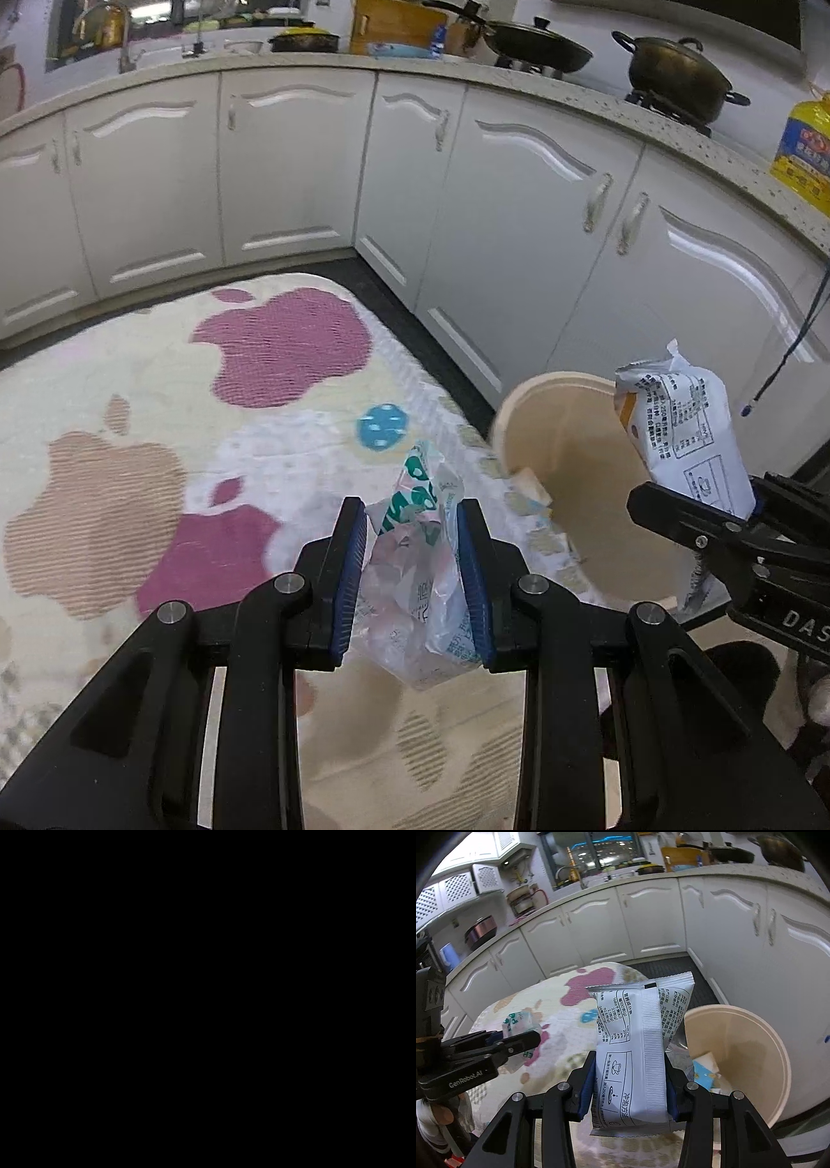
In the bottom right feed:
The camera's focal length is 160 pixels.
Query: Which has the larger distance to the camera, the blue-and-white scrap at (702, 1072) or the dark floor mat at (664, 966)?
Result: the dark floor mat
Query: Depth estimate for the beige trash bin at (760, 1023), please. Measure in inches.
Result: 9.1 inches
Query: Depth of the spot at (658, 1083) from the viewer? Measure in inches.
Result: 3.0 inches
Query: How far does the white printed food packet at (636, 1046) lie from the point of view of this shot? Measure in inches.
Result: 3.4 inches
